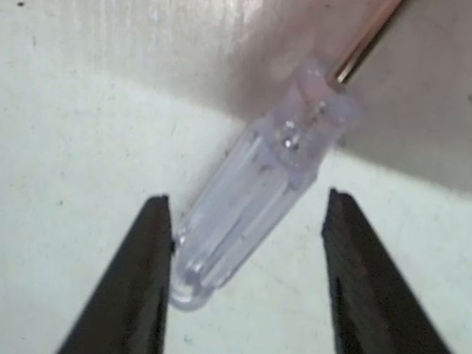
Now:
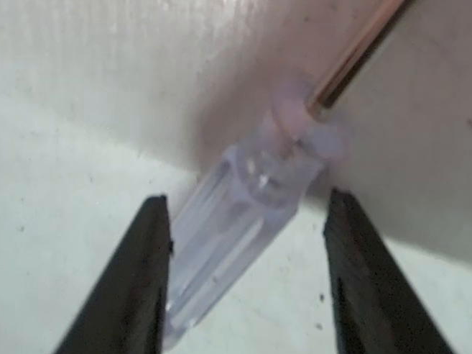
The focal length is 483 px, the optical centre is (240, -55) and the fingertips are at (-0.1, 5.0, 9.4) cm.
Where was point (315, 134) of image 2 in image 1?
[336, 104]
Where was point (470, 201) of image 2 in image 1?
out of view
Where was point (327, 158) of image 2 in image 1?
[347, 125]
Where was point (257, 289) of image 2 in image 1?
[277, 257]
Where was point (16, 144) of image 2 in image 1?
[60, 122]
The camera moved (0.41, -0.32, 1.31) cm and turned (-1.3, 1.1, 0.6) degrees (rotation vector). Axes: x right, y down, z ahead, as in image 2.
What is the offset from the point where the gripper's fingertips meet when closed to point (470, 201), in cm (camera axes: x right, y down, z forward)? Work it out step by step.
Match in image 1: out of view, so can't triangulate
Estimated depth ~ 9.0 cm
Right of the camera ~ 4.3 cm
Down from the camera ~ 4.5 cm
Offset = (right, down, depth) - fingertips = (4.3, 4.5, 9.0) - (-0.1, 5.0, 9.4) = (4.4, -0.5, -0.4) cm
If I closed now, would that point be between the fingertips? maybe
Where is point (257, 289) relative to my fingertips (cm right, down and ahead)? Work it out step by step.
Match in image 1: (277, 257)
Lens distortion: small
Without the rotation = (277, 257) rotated by (1.3, -1.1, -0.6) degrees = (270, 241)
Shift in y = 241 - 289 = -48 px
Pixels from centre = 241 - (-55) = 296 px
Depth = (focal length * move down - pixels from centre * move ahead) / shift = (483 * (-0.32) - 296 * 1.31) / (-48) = (-154.56 - 387.76) / (-48) = -542.32 / (-48) = 11.3 cm
Right of the camera ~ 0.4 cm
Down from the camera ~ 7.5 cm
Offset = (right, down, depth) - fingertips = (0.4, 7.5, 11.3) - (-0.1, 5.0, 9.4) = (0.5, 2.5, 1.9) cm
If I closed now, would that point be between the fingertips? no
